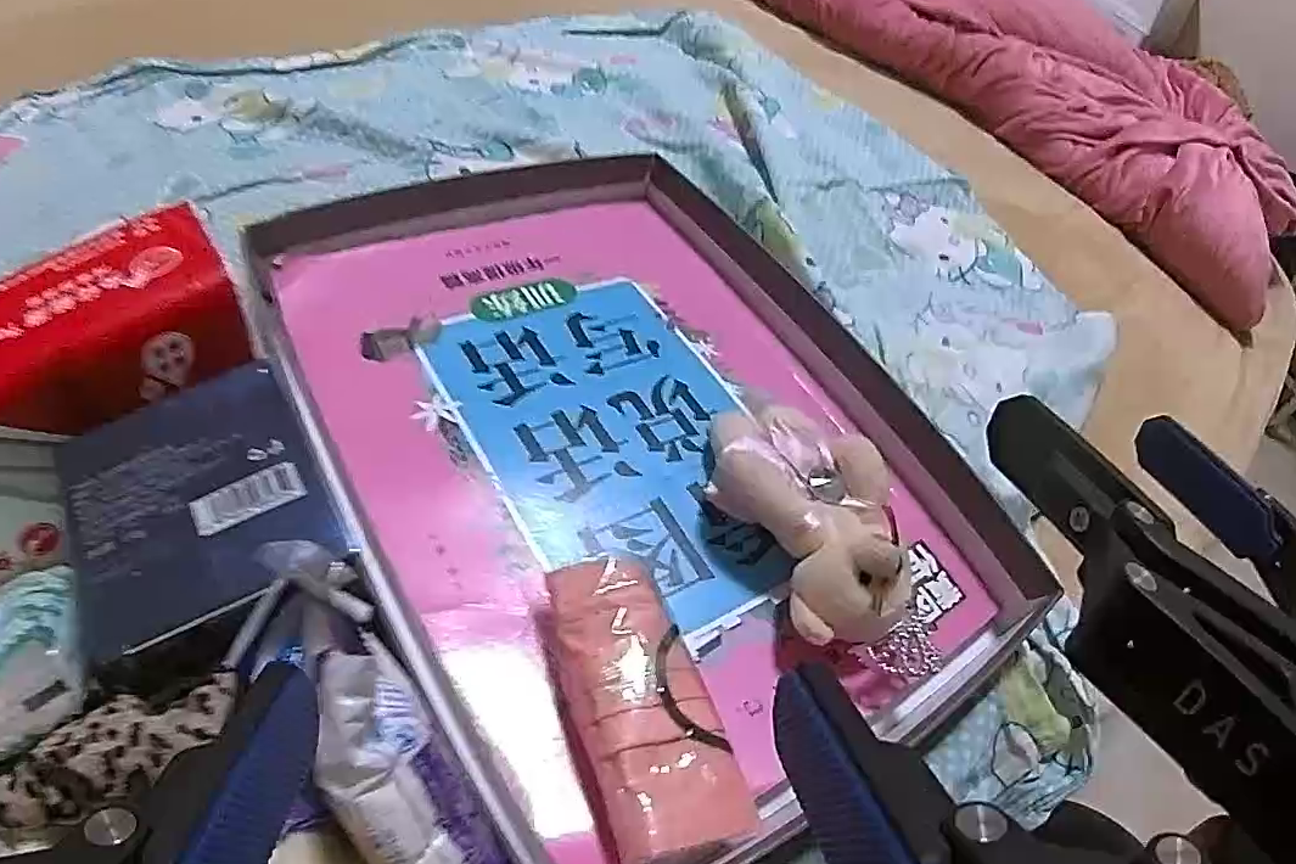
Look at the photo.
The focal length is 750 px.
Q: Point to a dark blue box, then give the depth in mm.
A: (194,501), 181 mm
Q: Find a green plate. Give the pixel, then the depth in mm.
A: I can't answer that: there isn't a green plate in the photo.
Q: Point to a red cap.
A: The camera can't see the red cap from here.
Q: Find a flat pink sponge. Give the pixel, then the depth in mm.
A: I can't see the flat pink sponge here.
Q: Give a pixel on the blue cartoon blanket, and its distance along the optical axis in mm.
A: (437,100), 454 mm
